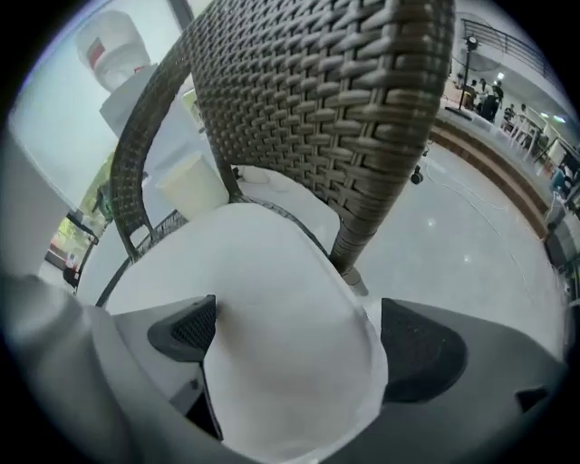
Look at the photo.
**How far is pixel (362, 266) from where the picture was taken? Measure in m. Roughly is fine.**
Its depth is about 0.49 m.

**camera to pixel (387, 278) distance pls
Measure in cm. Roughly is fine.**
Close to 44 cm.

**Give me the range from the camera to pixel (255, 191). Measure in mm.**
I'd estimate 841 mm.

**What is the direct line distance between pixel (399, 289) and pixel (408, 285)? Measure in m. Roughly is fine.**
It comes to 0.04 m.

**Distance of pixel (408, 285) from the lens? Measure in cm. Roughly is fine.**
41 cm or so.

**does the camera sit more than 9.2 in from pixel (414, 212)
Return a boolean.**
True

